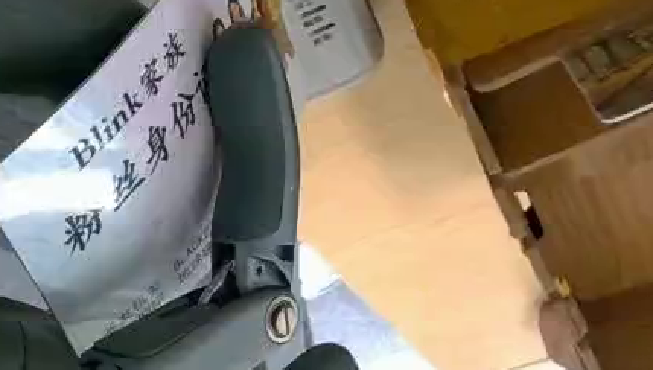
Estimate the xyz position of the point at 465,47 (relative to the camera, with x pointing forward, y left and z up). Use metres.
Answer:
(0.186, -0.037, 0.037)

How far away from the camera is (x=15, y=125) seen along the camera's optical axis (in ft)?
4.016

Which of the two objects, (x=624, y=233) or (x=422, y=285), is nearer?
(x=624, y=233)

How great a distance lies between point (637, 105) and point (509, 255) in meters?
0.299

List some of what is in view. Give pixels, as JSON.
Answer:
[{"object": "white printed card", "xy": [146, 153]}]

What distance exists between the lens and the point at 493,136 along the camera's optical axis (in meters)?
0.202

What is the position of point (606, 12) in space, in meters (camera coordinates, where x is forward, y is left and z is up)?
(0.176, -0.070, 0.044)

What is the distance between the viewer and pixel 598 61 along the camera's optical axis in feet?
0.546

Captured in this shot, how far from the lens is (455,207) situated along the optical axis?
14.57 inches

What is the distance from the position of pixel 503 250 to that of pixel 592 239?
152 mm

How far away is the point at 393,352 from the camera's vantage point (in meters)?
2.562

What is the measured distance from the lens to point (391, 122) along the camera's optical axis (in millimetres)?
299

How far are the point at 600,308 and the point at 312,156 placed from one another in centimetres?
13.5

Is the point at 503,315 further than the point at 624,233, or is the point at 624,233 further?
the point at 503,315

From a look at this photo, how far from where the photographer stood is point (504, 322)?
516 millimetres

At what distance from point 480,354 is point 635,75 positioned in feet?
1.460

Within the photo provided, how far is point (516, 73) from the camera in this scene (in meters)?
0.181
